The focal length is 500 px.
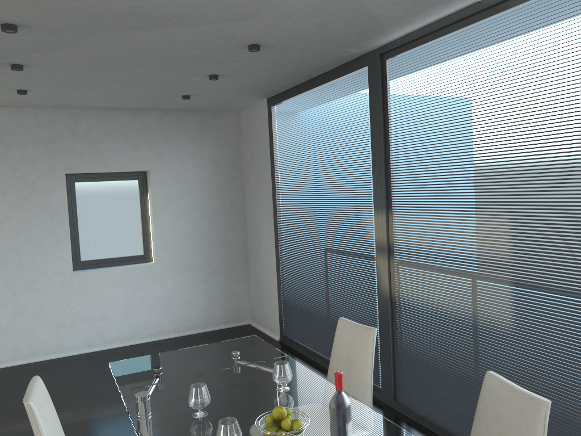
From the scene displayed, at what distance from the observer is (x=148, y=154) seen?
5853 mm

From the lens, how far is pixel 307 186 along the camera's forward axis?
4.85 metres

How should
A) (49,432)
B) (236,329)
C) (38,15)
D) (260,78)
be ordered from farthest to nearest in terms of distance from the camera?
1. (236,329)
2. (260,78)
3. (38,15)
4. (49,432)

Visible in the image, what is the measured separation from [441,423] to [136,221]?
4122mm

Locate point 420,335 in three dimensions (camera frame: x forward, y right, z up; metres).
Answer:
(3.48, 0.90, -0.81)

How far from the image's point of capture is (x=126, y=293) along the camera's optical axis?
579 centimetres

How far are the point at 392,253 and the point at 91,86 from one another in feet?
9.84

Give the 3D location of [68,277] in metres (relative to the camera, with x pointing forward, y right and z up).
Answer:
(5.52, -2.44, -0.66)

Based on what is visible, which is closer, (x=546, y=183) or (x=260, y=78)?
(x=546, y=183)

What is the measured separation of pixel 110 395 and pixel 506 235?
11.4ft

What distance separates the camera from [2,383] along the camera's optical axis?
4789 millimetres

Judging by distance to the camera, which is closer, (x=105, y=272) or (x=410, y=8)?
(x=410, y=8)

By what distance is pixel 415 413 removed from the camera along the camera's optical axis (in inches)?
142

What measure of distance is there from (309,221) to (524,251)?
7.87 ft

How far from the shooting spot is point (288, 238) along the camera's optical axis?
5.27m

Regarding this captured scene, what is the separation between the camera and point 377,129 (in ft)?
12.3

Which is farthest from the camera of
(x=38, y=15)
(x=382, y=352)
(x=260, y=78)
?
(x=260, y=78)

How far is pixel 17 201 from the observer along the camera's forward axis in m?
5.28

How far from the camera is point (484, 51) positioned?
9.35 feet

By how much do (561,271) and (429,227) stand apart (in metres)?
0.94

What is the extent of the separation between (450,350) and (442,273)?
0.50m

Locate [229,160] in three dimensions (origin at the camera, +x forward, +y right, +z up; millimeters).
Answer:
(6289, -762, 713)

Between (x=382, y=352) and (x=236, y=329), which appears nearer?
(x=382, y=352)
